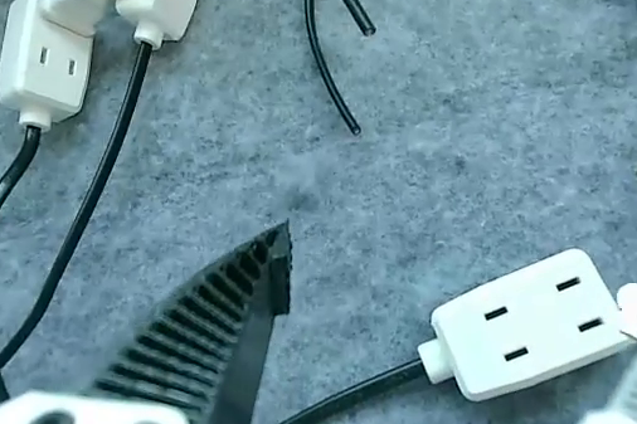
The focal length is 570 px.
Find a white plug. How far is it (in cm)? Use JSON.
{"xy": [545, 320], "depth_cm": 16.1}
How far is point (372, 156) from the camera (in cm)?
19.9
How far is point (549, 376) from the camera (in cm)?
16.1
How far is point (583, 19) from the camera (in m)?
0.198
